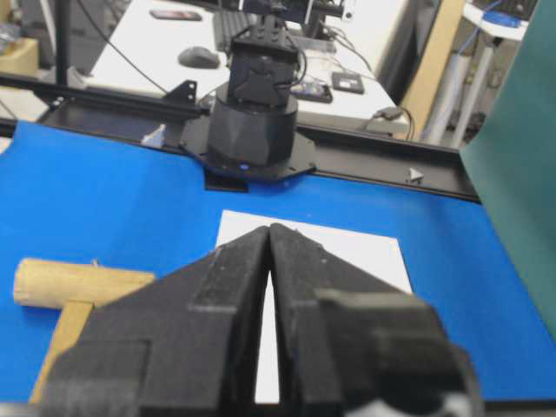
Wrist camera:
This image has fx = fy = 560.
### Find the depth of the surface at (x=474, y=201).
33.9 in.

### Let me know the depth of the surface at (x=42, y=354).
It's about 18.7 in away.

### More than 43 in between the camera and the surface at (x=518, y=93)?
no

